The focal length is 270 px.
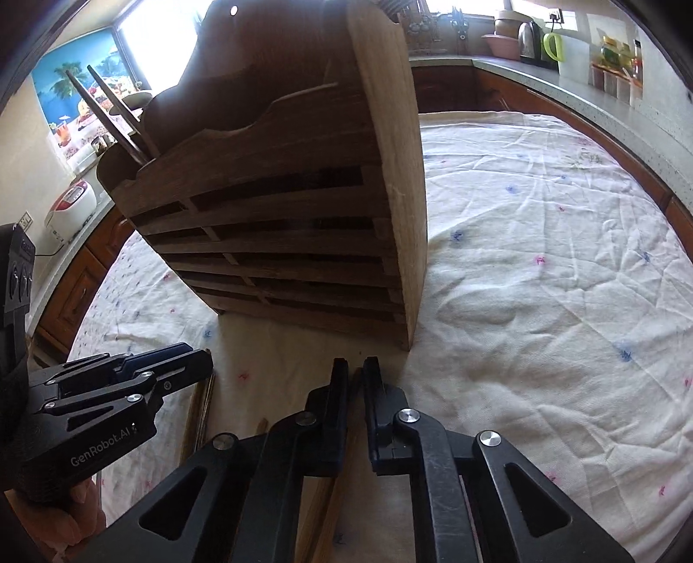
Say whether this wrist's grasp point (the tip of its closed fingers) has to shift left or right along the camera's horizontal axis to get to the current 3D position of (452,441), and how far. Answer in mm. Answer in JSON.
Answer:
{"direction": "right", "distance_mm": 30}

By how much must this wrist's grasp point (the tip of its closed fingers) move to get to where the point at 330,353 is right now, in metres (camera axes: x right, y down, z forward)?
(-0.012, -0.007, 0.008)

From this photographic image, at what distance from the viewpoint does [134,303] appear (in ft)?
0.73

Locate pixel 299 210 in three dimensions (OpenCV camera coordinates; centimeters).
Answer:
(-1.5, -2.5, 7.3)

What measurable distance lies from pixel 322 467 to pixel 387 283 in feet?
0.21

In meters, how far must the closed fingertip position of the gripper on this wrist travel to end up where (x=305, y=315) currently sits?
0.04

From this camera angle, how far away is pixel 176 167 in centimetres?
6.7

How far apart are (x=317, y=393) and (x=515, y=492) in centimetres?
7.9

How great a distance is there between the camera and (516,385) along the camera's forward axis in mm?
102

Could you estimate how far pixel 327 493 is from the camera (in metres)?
0.10

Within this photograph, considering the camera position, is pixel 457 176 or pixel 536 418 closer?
pixel 536 418

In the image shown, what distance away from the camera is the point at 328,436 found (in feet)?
0.25

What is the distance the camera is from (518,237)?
0.15m

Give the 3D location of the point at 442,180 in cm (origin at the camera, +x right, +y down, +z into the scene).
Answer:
(7.7, -10.0, 20.6)

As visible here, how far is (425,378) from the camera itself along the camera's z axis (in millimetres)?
117

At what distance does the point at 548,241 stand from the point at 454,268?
0.07 meters

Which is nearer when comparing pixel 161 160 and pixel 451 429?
pixel 161 160

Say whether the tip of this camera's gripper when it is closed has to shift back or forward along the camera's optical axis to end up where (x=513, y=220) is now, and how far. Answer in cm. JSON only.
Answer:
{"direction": "forward", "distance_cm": 3.1}

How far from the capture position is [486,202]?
17.7cm

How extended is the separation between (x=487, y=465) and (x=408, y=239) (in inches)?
2.98

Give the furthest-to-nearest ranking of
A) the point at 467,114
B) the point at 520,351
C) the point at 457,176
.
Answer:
1. the point at 467,114
2. the point at 457,176
3. the point at 520,351

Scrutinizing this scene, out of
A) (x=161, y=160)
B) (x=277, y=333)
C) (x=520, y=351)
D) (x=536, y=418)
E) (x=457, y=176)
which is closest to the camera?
(x=161, y=160)

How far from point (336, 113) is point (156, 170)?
0.07 metres

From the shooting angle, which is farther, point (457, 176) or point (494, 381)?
point (457, 176)

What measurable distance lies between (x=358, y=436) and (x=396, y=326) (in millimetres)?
53

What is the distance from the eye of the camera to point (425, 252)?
0.14m

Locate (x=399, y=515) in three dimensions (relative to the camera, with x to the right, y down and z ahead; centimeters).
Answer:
(2.0, 9.1, 8.2)
